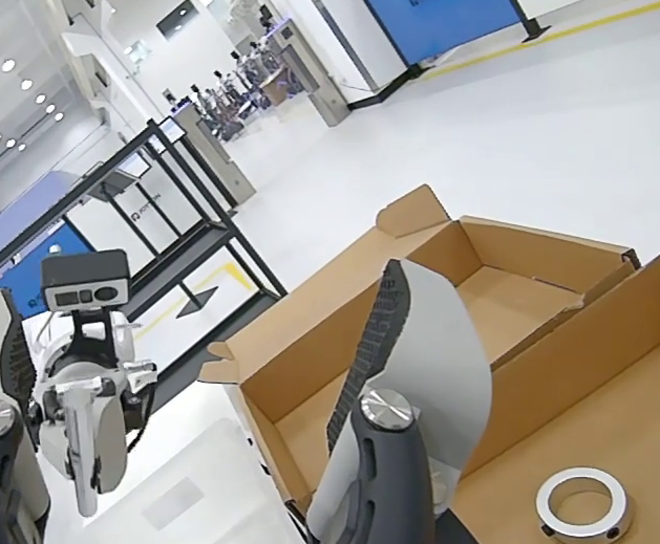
How far is it from the surface at (391,417) over to the surface at (548,104)? Measure in metres.
=> The straight-line distance between the surface at (391,417) and the surface at (548,104) is 3.10 meters.
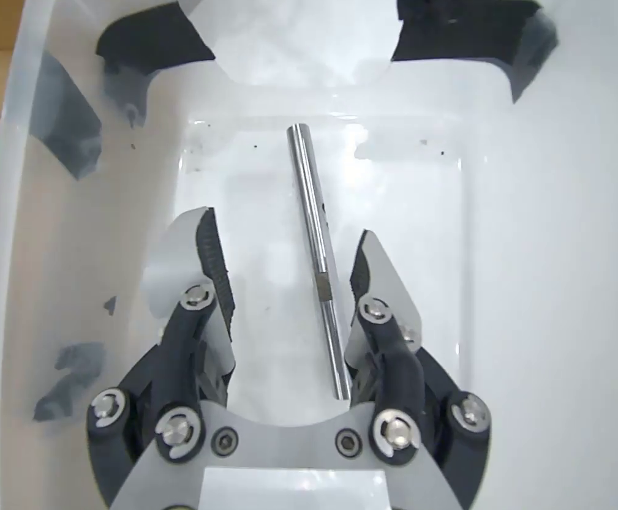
How far is it from the surface at (88,490) over to the surface at (471,423)? Measure in metres.
=> The straight-line distance between the surface at (88,490) and the surface at (471,423) is 0.16 meters.
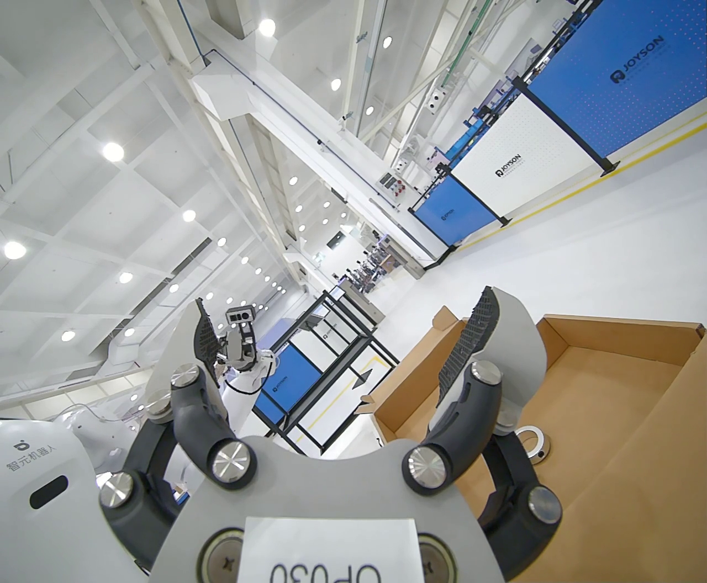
How far is it from the surface at (103,168) over to the surface at (94,251)? Measure in metres.
=> The straight-line distance between the surface at (103,168) and the surface at (94,251) is 1.22 meters.
